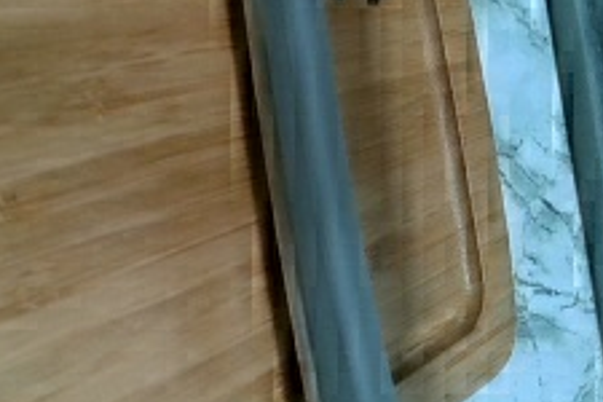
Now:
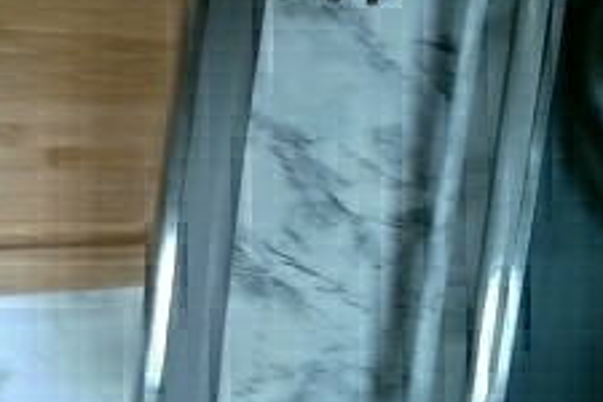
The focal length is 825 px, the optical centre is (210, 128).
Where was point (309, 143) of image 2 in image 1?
[515, 149]
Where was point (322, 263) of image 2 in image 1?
[558, 278]
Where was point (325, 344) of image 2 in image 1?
[583, 365]
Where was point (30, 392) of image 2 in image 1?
out of view
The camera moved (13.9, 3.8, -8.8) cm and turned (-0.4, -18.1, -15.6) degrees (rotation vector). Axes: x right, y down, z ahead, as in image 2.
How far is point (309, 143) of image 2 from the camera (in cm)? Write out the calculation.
In image 1: (515, 149)
Lens distortion: small
With the camera's turn undone = (515, 149) rotated by (0.4, 18.1, 15.6) degrees = (838, 284)
Disparity in x = 838 − 309 = 529 px
Pixels from centre = 838 − 210 = 628 px
Depth = (focal length × move right − pixels from centre × move ahead) ÷ disparity = (825 × 13.9 − 628 × (-8.8)) ÷ 529 = (11467.5 − (-5526.4)) ÷ 529 = 16993.9 ÷ 529 = 32.1 cm
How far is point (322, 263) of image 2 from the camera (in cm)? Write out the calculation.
In image 1: (558, 278)
Lens distortion: small
With the camera's turn undone = (558, 278) rotated by (0.4, 18.1, 15.6) degrees = (851, 449)
Disparity in x = 851 − 322 = 529 px
Pixels from centre = 851 − 210 = 641 px
Depth = (focal length × move right − pixels from centre × move ahead) ÷ disparity = (825 × 13.9 − 641 × (-8.8)) ÷ 529 = (11467.5 − (-5640.8)) ÷ 529 = 17108.3 ÷ 529 = 32.3 cm
